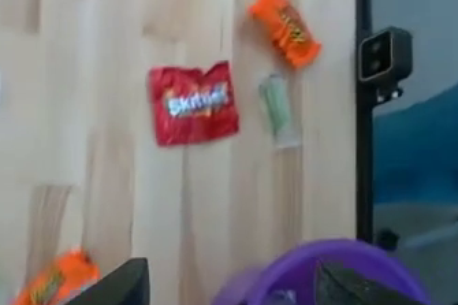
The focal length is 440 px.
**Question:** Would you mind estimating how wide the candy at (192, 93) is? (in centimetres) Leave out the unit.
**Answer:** 7.5

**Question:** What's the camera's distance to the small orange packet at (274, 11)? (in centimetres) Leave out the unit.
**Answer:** 42.1

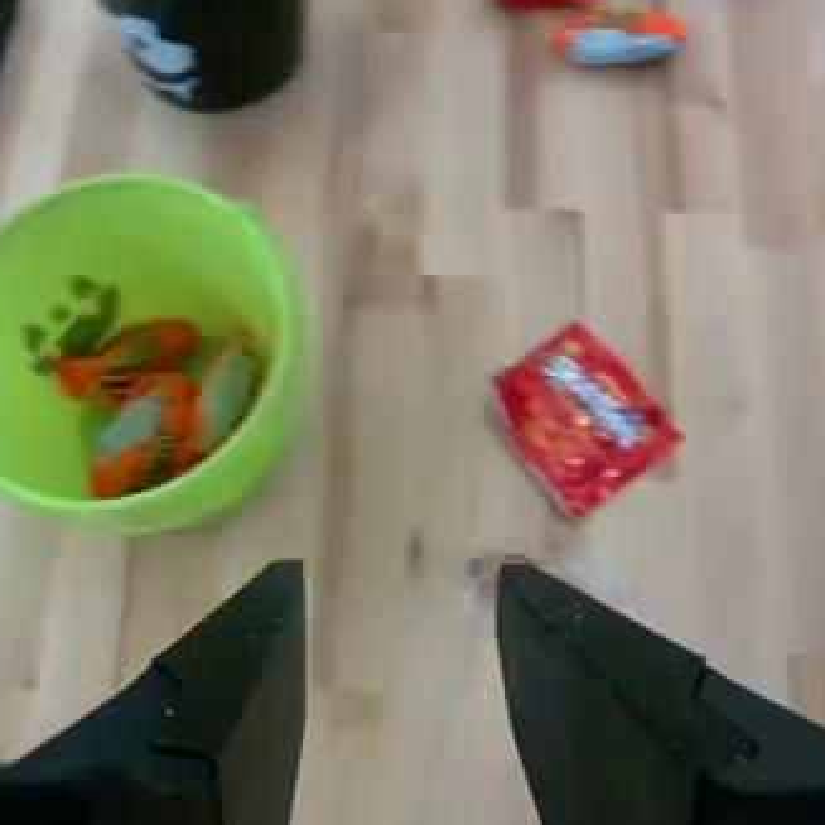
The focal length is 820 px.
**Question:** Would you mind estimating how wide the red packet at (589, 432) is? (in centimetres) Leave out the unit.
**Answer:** 7.3

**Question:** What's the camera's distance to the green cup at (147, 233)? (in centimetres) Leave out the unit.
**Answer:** 37.2

